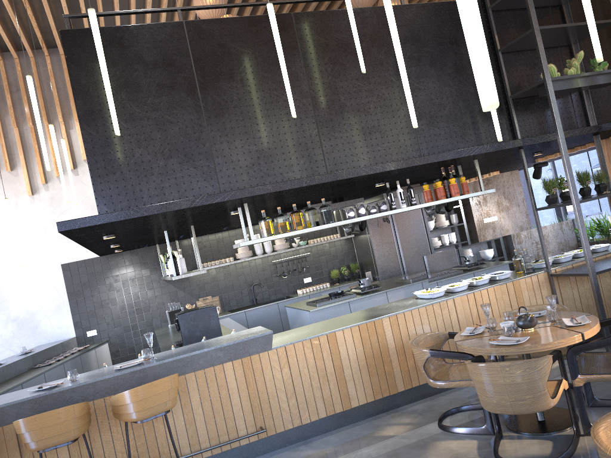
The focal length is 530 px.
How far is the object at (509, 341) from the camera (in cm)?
395.6
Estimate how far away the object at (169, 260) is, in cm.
678.2
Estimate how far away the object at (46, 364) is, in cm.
722.2
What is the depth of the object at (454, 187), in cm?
596.8
